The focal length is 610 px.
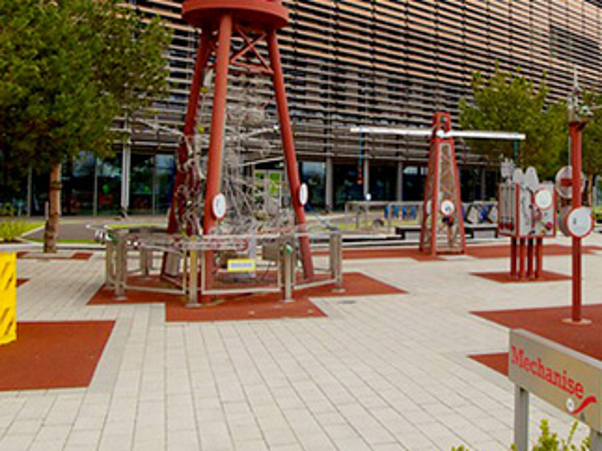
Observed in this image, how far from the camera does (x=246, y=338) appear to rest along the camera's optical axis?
9.66 m

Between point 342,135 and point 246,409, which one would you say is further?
point 342,135

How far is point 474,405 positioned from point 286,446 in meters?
2.26

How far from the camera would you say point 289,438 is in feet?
18.8

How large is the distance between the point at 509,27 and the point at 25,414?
5017cm

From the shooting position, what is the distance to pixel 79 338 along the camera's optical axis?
9.30m

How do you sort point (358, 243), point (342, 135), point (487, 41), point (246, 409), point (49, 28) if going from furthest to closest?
point (487, 41) > point (342, 135) > point (358, 243) > point (49, 28) > point (246, 409)

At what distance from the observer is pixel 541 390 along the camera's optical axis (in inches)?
162

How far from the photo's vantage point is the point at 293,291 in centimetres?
1363

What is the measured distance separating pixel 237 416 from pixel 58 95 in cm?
1292

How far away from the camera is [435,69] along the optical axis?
43.8 metres

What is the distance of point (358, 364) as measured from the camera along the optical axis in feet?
27.1

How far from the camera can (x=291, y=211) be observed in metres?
14.2

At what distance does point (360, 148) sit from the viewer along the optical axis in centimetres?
4053

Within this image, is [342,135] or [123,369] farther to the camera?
[342,135]

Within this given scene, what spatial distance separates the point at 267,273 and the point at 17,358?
804 centimetres

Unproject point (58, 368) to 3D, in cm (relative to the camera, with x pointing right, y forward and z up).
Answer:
(-304, 777, -177)

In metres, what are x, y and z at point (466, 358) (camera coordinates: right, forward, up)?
(2.22, 8.61, -1.77)

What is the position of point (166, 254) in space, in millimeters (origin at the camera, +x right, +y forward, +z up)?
(-3161, 14413, -652)

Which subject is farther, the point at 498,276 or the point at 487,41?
the point at 487,41

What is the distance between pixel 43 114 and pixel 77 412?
11.9m

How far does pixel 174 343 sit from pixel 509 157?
1286 inches

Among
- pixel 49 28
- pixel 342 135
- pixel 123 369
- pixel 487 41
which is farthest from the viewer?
pixel 487 41
